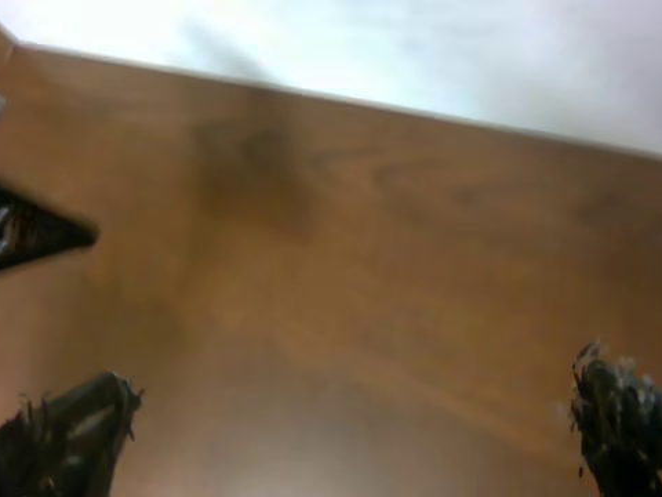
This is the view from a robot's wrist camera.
> I need to know: is pixel 633,425 nearer the camera than pixel 506,234 is? (Y/N)
Y.
> i need the depth for pixel 104,395
0.082m.
> For this photo, is pixel 418,297 or pixel 79,418 closer to the camera?
Pixel 79,418.
